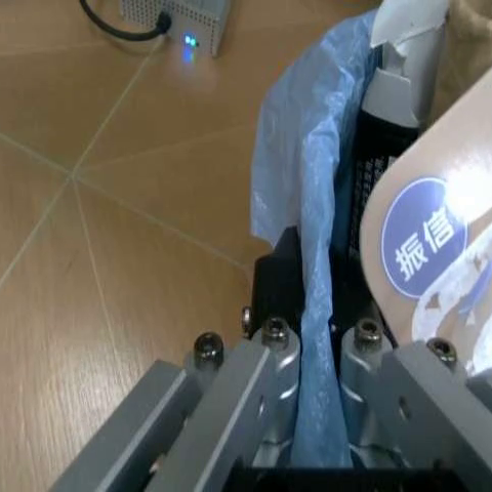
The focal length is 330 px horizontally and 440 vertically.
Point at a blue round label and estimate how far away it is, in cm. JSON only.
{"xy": [424, 238], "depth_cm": 8.0}
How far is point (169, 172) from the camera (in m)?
0.39
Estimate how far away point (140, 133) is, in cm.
39.8
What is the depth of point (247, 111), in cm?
45.6
